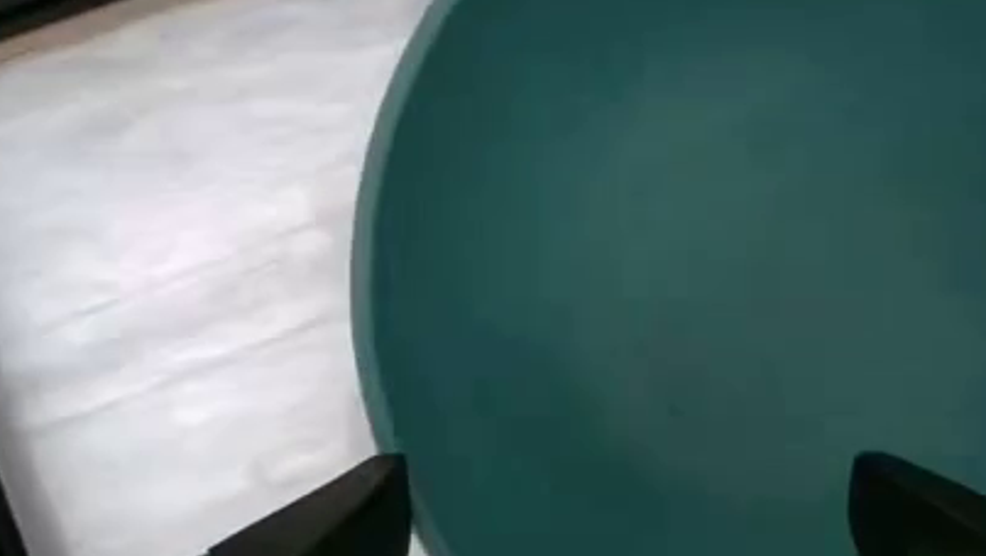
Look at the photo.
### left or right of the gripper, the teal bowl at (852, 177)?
right

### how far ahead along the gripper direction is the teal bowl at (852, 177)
approx. 8.3 cm

